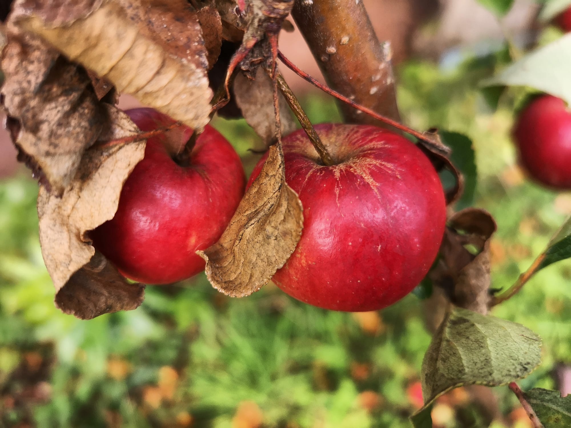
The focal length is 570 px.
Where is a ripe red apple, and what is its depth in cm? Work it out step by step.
Pixel: (361, 218)
Opposite edges: (354, 310), (367, 125)
Size in pixels = sqrt((367 - 354)^2 + (310 - 125)^2) = 185 px
Actual size: about 6.6 cm
Depth = focal length * actual size / size in pixels = 570 * 6.6 / 185 = 20.3 cm
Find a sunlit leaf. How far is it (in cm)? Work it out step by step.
Pixel: (477, 353)
Opposite edges: (422, 367), (539, 338)
Size in pixels = sqrt((539 - 422)^2 + (367 - 338)^2) = 121 px
Actual size: about 4.2 cm
Depth = focal length * actual size / size in pixels = 570 * 4.2 / 121 = 19.8 cm
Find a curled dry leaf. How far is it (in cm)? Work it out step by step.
Pixel: (85, 217)
Opposite edges: (72, 311), (109, 106)
Size in pixels = sqrt((109 - 72)^2 + (311 - 106)^2) = 208 px
Actual size: about 7.0 cm
Depth = focal length * actual size / size in pixels = 570 * 7.0 / 208 = 19.2 cm
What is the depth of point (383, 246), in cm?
19.9
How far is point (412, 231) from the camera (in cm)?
20.1
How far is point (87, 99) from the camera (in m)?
0.186
